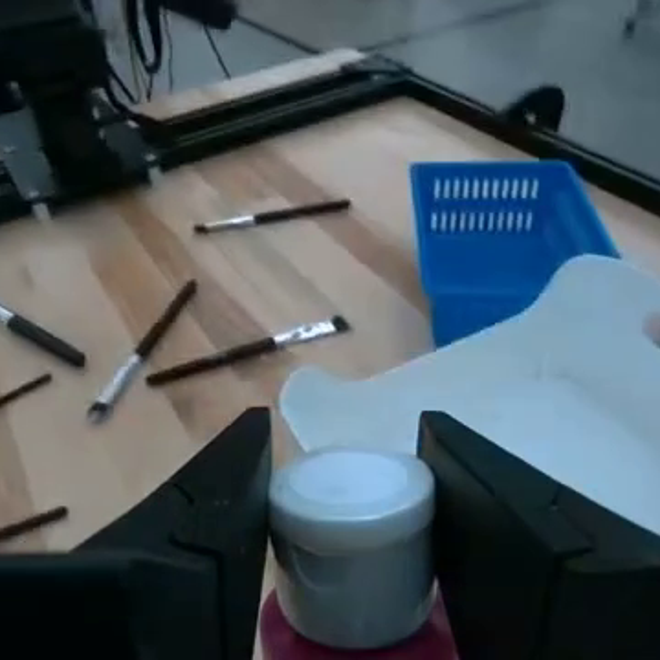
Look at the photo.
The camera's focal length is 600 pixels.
### Depth estimate for the cap at <343, 495>, please. No need to be exact.
about 9 cm

